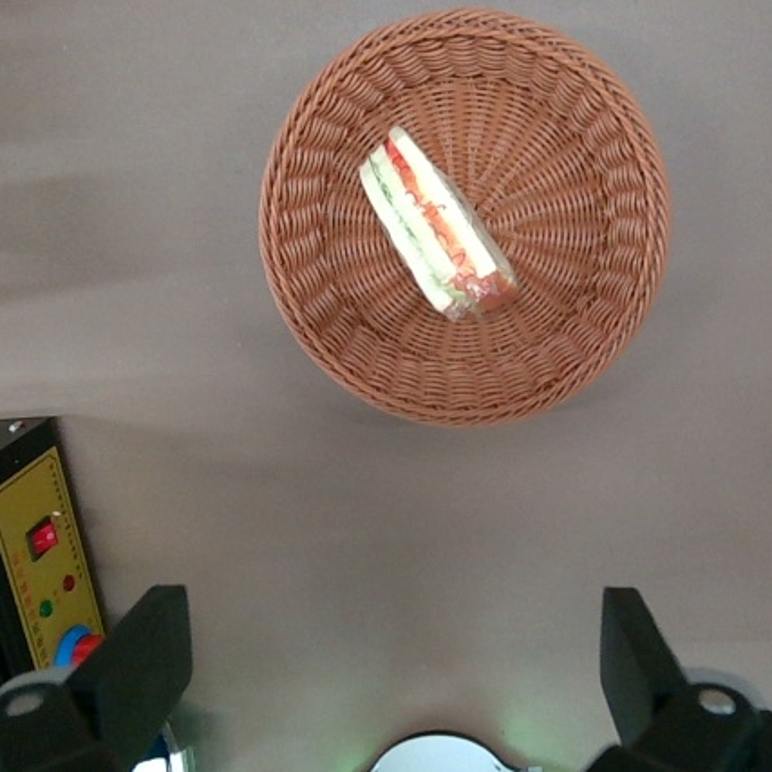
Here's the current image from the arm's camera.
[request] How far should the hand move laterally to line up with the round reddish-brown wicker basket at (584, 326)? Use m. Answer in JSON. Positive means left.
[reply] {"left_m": -0.117}
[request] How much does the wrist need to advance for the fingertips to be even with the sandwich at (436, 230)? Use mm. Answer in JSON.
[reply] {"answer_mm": 310}
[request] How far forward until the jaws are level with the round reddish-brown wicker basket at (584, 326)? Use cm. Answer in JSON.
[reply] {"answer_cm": 39.3}
